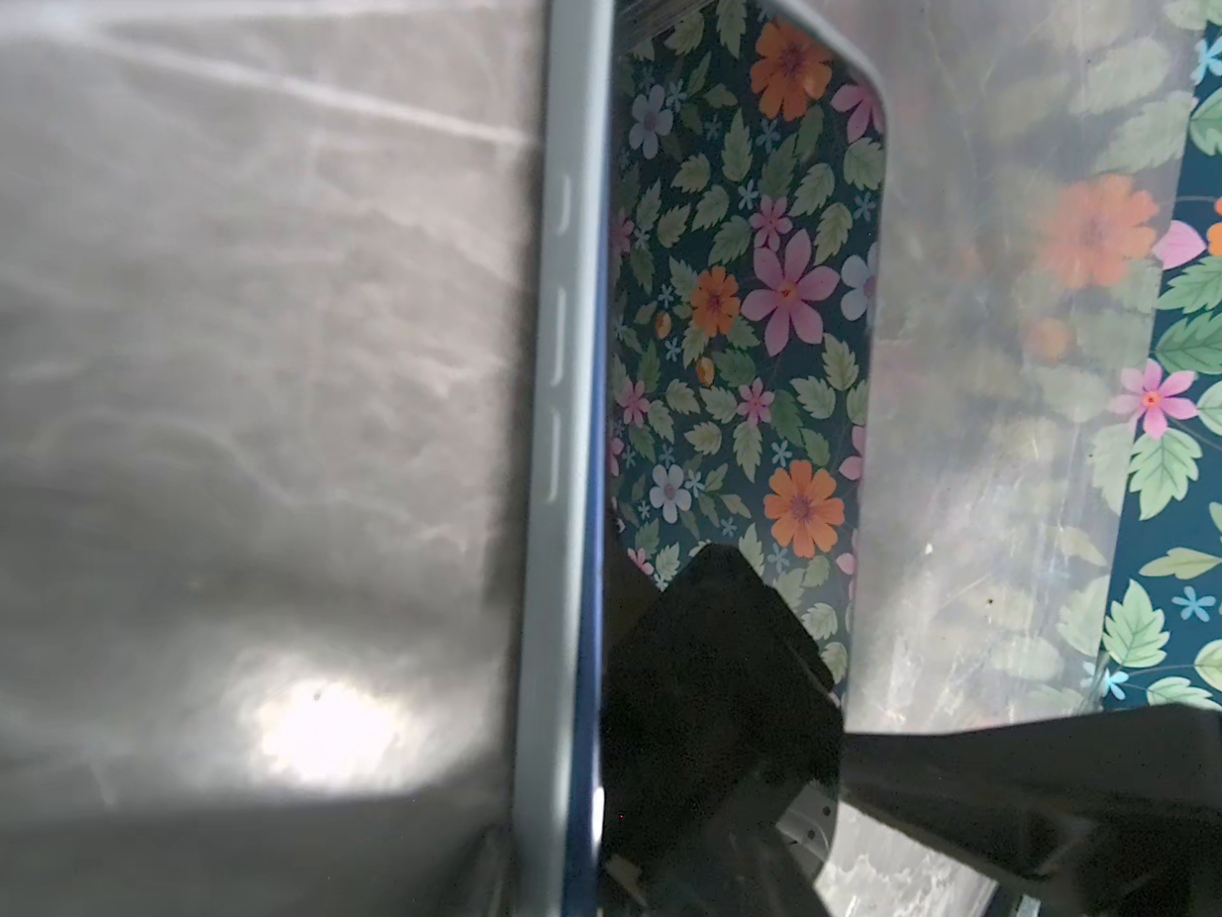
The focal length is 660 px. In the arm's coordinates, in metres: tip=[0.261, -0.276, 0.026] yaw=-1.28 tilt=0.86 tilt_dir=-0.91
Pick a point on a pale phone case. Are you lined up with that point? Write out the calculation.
Pale phone case: pixel (557, 401)
Spot straight below the gripper: (632, 870)
Gap right in the image ≈ -0.003 m
Gap up in the image ≈ 0.062 m
Image right, in the arm's axes = (cos(yaw), sin(yaw)) = (cos(-1.28), sin(-1.28)) = (0.287, -0.958)
Image up, in the arm's axes = (-sin(yaw), cos(yaw)) = (0.958, 0.287)
Move = gap right × image right + gap up × image up = -0.003 × (0.287, -0.958) + 0.062 × (0.958, 0.287) = (0.059, 0.021) m
Target = tip + move = (0.261, -0.276) + (0.059, 0.021) = (0.320, -0.255) m
Length of the move = √(0.059² + 0.021²) = 0.063 m
Lined up (within 0.02 m)? 0.063 ≥ 0.02, so no
